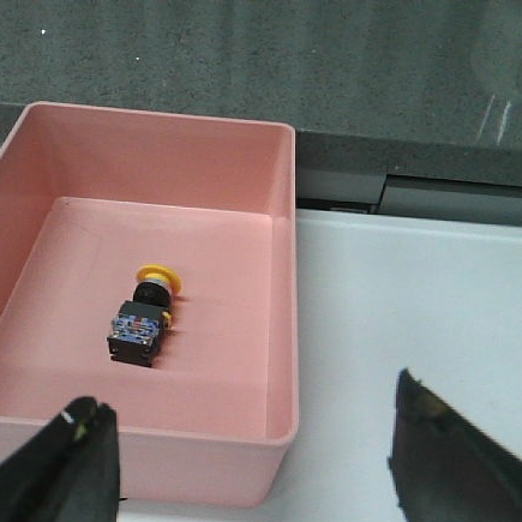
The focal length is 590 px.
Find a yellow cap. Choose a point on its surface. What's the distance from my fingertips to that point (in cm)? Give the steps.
Where the fingertips would meet: pixel (255, 436), depth ≈ 11.7 cm
Yellow cap: pixel (151, 270), depth ≈ 48.7 cm
Forward = object depth − fingertip depth = 48.7 − 11.7 = 37.0 cm
Right of the fingertips ≈ -7.6 cm
Down from the fingertips ≈ -3.5 cm
Distance = √(forward² + right² + down²) = √(37.0² + (-7.6)² + (-3.5)²) = 37.9 cm
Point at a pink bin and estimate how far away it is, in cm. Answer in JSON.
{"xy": [93, 195], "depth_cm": 59.1}
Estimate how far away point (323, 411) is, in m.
0.447
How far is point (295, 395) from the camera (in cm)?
33.1
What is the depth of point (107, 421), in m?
0.108
